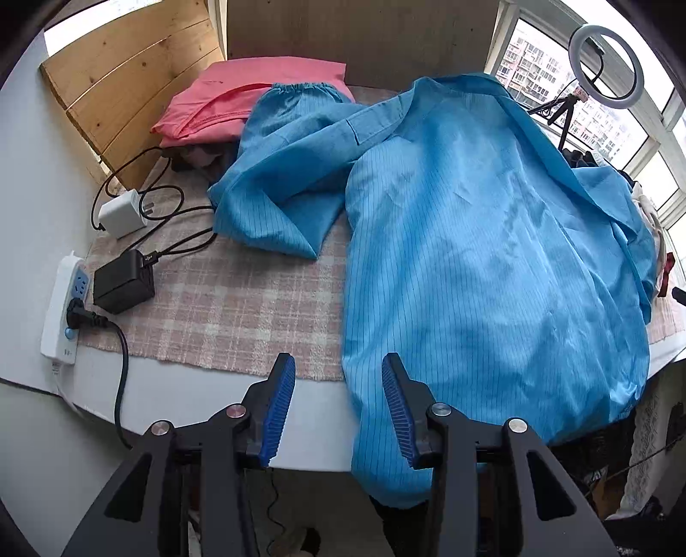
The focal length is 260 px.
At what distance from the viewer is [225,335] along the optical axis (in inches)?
8.43

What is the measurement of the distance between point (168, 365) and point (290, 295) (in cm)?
13.3

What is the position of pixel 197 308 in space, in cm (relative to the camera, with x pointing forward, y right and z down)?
(22.1, -13.2, 1.7)

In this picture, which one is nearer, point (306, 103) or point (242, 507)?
point (242, 507)

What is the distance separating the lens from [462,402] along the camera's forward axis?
0.577 ft

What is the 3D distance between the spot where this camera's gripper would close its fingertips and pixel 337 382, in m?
0.09

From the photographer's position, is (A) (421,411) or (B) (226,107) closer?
(A) (421,411)

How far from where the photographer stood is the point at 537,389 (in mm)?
172

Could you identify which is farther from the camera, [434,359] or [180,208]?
[180,208]

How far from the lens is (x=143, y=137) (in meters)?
0.27

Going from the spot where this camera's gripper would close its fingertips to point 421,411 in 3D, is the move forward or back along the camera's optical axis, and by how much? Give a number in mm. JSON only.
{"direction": "back", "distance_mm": 55}

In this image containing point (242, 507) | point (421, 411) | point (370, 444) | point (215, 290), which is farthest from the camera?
point (215, 290)

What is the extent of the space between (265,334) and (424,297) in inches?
5.37

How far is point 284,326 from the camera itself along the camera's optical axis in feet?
0.73

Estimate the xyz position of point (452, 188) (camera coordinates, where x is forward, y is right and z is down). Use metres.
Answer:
(0.256, 0.124, -0.112)

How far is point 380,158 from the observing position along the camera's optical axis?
264 millimetres

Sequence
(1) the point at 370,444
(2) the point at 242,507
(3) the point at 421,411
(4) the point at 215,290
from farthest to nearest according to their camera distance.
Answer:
(4) the point at 215,290, (1) the point at 370,444, (3) the point at 421,411, (2) the point at 242,507

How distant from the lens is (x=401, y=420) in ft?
0.27

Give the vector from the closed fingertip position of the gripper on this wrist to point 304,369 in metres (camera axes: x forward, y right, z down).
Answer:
(0.080, -0.029, 0.031)

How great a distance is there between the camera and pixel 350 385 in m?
0.19

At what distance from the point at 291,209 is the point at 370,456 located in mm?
236

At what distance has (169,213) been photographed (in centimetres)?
26.8

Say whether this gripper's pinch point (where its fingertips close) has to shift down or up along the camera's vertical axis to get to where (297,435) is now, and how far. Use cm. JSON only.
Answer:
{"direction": "down", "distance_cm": 8.4}

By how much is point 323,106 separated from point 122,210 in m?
0.27

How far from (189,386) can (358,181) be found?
25.5 centimetres

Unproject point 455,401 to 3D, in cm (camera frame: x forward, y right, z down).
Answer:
(17.7, 9.0, 8.6)

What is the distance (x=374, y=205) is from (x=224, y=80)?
33.1cm
